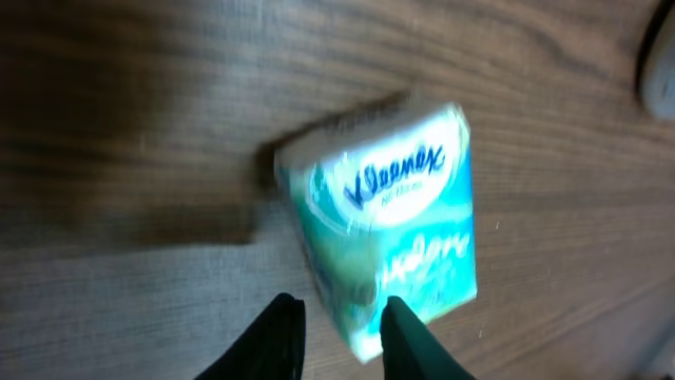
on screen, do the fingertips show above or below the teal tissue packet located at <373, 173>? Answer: below
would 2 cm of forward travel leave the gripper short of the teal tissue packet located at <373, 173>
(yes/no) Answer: no
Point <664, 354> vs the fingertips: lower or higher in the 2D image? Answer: lower
